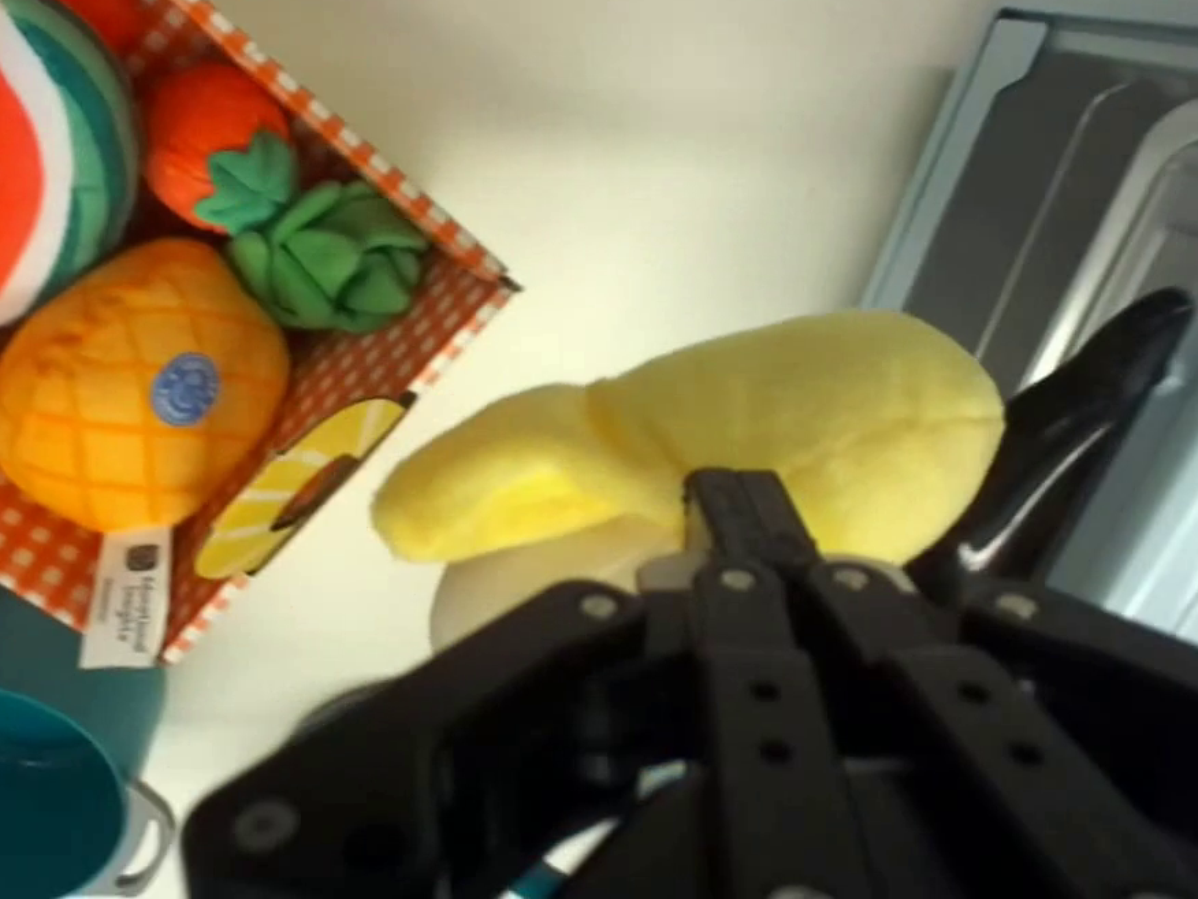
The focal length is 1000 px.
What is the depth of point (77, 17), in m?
0.290
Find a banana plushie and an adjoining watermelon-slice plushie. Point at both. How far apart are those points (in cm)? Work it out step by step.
Banana plushie: at (843, 397), depth ≈ 17.0 cm
Adjoining watermelon-slice plushie: at (33, 212), depth ≈ 29.7 cm
Gap across the image ≈ 21.0 cm
Depth gap = 29.7 − 17.0 = 12.7 cm
Distance = √(gap across the image² + depth gap²) = √(21.0² + 12.7²) = 24.5 cm
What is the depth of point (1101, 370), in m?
0.215
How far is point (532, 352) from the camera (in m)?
0.417
